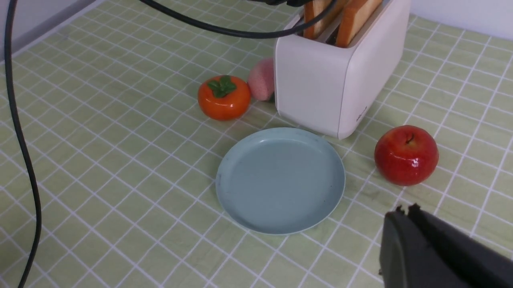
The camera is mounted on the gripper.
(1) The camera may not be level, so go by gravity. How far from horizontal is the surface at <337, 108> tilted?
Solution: About 90 degrees.
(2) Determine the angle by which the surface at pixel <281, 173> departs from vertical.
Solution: About 88 degrees.
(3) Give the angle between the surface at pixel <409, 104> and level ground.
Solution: About 0 degrees.
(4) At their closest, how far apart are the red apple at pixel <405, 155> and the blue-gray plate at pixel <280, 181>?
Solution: About 42 millimeters.
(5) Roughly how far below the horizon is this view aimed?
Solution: About 49 degrees.
